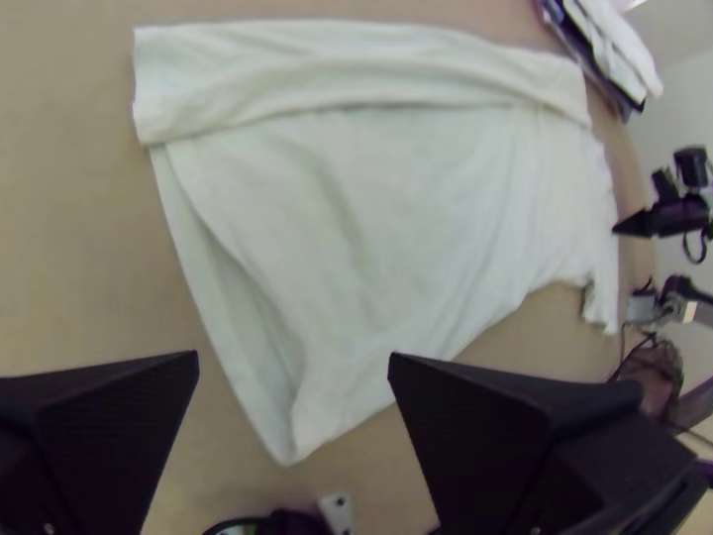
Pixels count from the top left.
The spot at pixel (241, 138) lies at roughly 22.6 cm from the camera.
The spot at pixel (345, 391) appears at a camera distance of 24.6 cm.
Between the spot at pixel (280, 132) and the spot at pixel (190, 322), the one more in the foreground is the spot at pixel (190, 322).
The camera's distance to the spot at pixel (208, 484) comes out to 19.6 cm.
